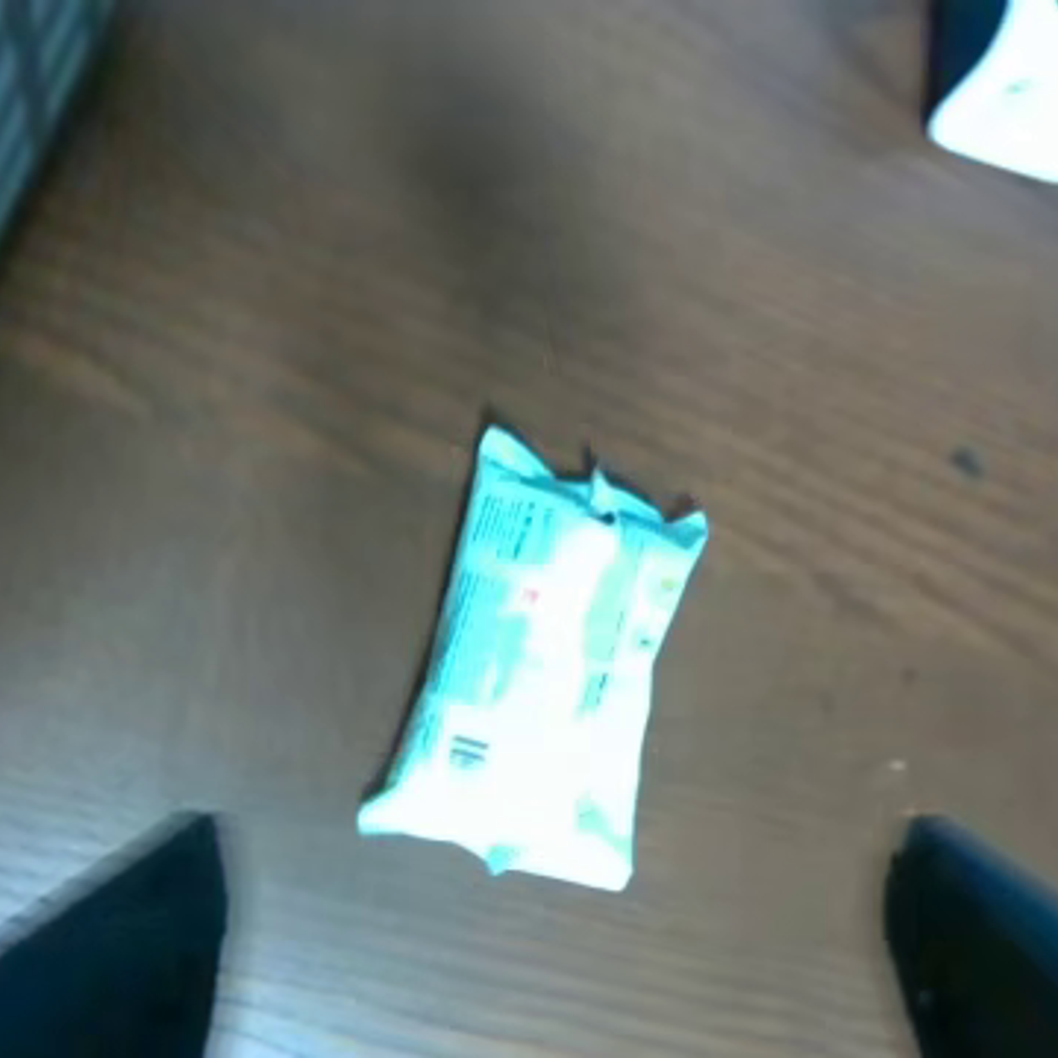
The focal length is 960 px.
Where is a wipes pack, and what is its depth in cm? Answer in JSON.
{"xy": [515, 777], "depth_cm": 29.4}
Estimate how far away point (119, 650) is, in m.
0.288
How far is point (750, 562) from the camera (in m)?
0.357
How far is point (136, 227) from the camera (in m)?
0.306
